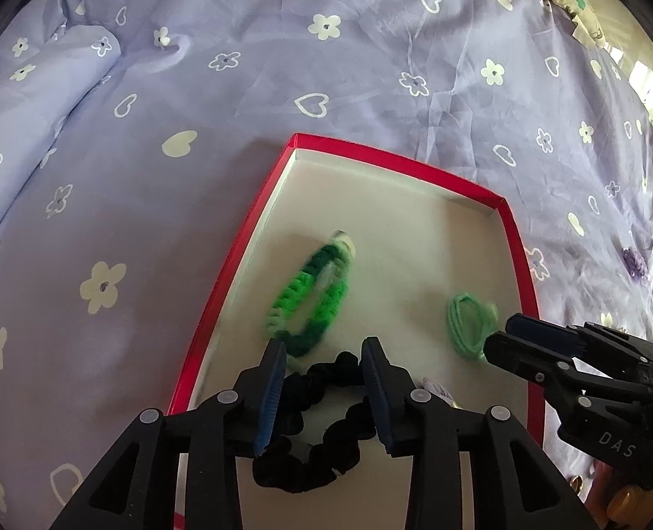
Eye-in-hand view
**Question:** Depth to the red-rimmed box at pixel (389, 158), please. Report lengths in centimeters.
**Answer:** 22.3 centimeters

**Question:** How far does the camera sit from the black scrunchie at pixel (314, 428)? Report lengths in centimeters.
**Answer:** 12.3 centimeters

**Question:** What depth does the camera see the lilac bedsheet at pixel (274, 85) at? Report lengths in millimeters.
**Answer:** 257 millimeters

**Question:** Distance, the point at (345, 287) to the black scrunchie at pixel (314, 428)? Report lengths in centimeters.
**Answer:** 8.4 centimeters

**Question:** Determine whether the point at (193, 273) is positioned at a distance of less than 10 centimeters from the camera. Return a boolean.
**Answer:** False

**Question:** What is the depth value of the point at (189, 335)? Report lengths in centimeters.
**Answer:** 13.8 centimeters

